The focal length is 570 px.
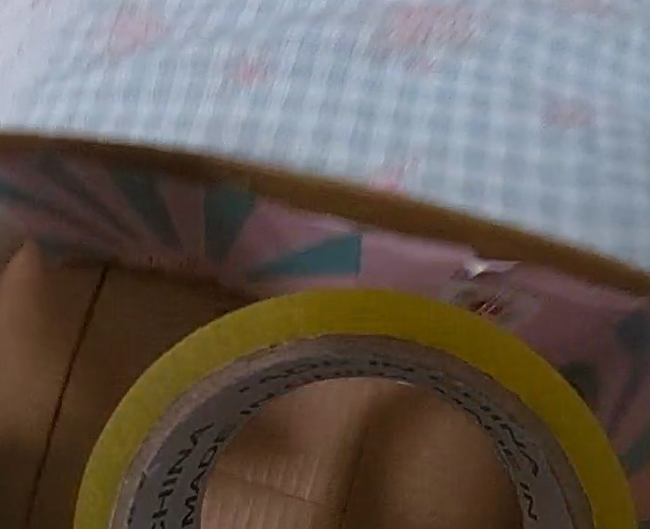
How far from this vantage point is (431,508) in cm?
18.4

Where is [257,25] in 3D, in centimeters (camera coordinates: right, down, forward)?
(-3.6, -13.0, 28.8)

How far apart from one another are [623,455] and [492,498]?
60 millimetres

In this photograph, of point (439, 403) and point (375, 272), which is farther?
point (439, 403)

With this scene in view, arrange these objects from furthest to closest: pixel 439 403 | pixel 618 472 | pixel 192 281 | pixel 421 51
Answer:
pixel 421 51, pixel 192 281, pixel 439 403, pixel 618 472

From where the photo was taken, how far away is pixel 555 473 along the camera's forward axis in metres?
0.081

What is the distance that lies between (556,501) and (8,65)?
0.374m

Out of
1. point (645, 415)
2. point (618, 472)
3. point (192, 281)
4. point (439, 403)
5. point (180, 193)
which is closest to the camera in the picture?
point (618, 472)

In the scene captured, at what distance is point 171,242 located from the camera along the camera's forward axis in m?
0.191

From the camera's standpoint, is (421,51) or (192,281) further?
(421,51)

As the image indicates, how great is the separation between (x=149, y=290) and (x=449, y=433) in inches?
5.15

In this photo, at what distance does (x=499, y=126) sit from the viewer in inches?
9.63

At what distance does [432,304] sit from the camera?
0.287 ft

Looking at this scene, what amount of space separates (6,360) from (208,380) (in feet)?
0.602

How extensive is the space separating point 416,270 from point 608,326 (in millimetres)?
55

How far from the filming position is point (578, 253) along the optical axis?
127mm

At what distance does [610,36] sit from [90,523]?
0.312 meters

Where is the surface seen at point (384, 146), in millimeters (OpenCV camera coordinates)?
(25, -52, 247)

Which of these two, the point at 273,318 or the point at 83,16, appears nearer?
the point at 273,318

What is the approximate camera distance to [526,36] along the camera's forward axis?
267 millimetres

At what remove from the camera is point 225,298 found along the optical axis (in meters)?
0.221

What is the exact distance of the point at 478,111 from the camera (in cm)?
25.0

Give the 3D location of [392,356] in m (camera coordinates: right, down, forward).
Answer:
(0.011, 0.015, 0.090)
